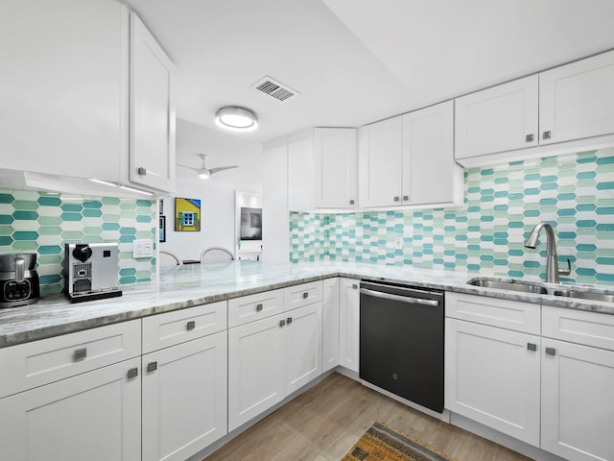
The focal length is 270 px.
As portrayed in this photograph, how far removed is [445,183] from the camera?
6.75ft

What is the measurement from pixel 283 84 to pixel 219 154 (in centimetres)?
244

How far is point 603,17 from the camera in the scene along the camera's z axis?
126 cm

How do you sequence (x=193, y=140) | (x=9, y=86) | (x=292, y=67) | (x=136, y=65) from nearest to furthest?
1. (x=9, y=86)
2. (x=136, y=65)
3. (x=292, y=67)
4. (x=193, y=140)

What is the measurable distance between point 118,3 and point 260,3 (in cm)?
62

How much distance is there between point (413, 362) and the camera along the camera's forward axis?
6.09ft

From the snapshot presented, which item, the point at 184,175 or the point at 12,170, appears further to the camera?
the point at 184,175

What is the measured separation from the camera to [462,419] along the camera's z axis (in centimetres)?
176

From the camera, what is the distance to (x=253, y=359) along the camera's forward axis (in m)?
1.66

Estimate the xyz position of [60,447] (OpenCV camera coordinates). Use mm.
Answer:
(-900, 792, 1005)

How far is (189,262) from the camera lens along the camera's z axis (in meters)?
5.47

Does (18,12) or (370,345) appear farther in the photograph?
(370,345)

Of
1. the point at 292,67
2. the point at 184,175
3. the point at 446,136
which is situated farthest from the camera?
the point at 184,175

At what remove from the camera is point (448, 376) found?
5.70 ft

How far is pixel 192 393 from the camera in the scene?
1369 millimetres

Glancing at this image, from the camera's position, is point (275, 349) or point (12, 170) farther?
point (275, 349)

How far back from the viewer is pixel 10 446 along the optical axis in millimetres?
906

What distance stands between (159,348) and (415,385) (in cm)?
161

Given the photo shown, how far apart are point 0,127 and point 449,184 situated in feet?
7.78

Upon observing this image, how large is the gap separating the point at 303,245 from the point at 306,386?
1340 mm

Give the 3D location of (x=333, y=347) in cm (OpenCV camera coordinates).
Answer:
(22, 97, 228)

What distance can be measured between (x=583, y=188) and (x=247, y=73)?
89.3 inches

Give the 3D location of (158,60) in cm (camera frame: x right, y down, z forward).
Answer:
(-78, -89, 144)
